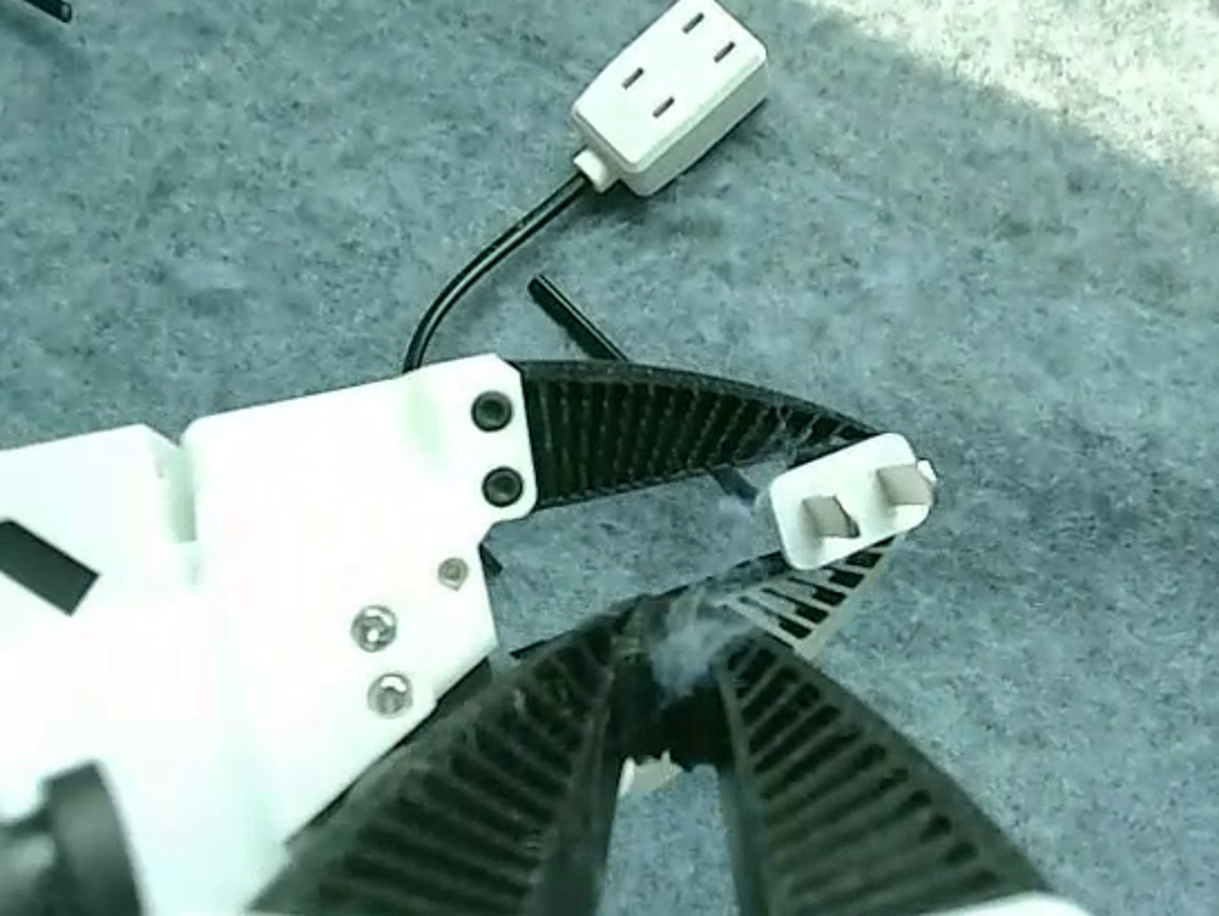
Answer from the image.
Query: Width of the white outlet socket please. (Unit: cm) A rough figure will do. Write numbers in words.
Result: three centimetres
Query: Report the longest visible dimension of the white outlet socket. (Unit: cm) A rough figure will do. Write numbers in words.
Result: six centimetres
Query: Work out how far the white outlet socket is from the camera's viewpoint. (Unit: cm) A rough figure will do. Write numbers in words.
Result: twenty-seven centimetres
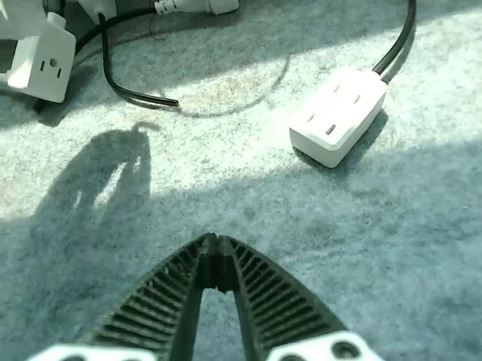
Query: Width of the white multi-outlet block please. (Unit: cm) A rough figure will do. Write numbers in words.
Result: three centimetres
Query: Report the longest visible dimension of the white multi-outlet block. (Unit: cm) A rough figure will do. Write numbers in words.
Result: six centimetres
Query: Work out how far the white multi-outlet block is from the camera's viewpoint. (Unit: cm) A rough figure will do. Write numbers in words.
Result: seventeen centimetres
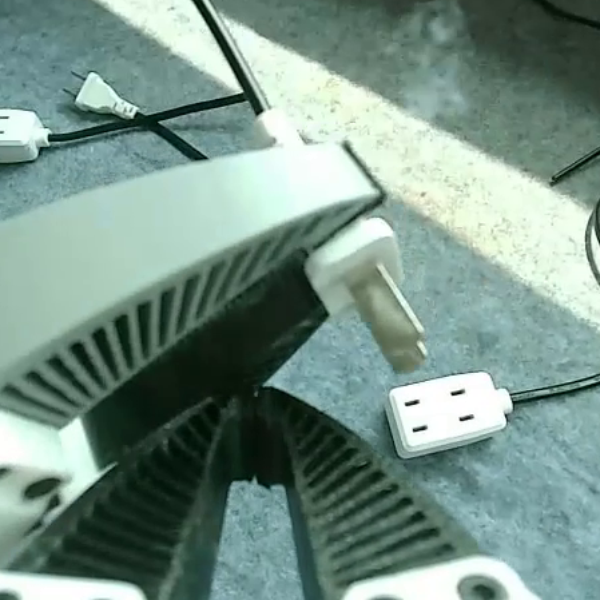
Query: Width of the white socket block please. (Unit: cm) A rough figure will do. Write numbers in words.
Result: three centimetres
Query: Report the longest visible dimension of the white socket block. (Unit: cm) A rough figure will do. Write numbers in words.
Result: six centimetres
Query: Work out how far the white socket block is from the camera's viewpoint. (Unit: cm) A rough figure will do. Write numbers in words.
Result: twenty-seven centimetres
